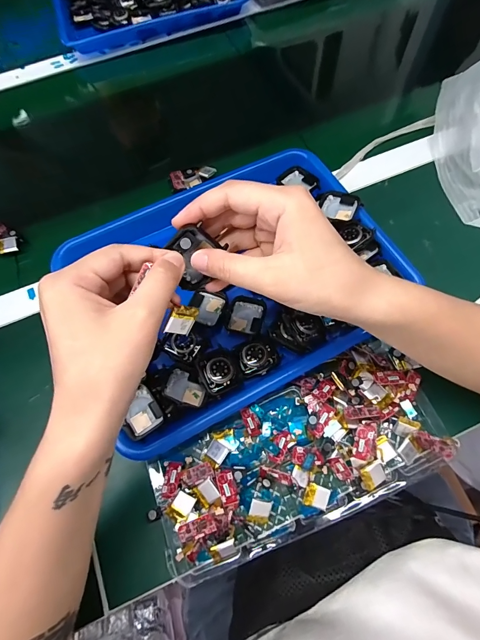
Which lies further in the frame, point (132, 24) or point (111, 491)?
point (132, 24)

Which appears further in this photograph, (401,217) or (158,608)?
(158,608)

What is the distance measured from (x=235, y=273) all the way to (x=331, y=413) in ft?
0.57

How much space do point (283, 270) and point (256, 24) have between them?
26.91 inches

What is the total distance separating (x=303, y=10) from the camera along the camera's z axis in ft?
2.06

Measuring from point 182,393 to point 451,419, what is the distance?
24.5 cm

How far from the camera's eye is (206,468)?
0.997 ft

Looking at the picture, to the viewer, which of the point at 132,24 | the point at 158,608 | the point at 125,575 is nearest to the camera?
the point at 125,575

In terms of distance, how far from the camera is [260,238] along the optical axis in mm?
237

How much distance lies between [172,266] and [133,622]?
0.83 meters

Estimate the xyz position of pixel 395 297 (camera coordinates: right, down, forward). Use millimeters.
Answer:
(95, -14, 206)

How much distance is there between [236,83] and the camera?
1.86 metres

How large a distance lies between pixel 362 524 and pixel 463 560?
0.12 metres

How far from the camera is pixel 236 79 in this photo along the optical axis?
6.070 feet

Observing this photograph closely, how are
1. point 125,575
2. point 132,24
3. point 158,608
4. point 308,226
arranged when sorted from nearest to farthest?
point 308,226
point 125,575
point 132,24
point 158,608

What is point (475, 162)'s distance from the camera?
0.39 meters

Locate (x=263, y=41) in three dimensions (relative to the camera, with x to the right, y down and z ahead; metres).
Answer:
(0.046, -0.546, 0.653)

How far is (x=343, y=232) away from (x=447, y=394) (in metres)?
0.18

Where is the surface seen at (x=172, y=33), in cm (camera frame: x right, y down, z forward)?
(-11.6, -49.2, 57.2)

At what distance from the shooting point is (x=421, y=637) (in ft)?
0.75

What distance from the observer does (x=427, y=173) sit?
1.396 feet

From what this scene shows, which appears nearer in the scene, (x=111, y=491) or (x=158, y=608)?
(x=111, y=491)

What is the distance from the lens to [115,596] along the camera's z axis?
29.2cm
